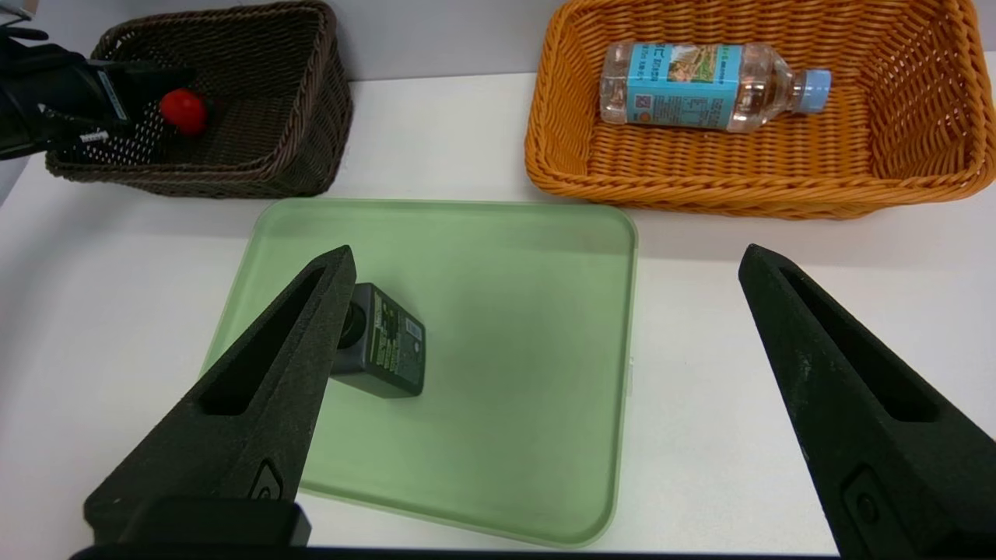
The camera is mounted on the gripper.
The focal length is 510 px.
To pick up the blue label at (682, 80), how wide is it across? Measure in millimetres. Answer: 84
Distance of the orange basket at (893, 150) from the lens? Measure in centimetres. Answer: 37.7
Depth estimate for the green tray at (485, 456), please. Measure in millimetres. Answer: 387
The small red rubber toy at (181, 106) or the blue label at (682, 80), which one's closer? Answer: blue label
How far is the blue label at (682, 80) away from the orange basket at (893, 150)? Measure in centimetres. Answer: 16.5
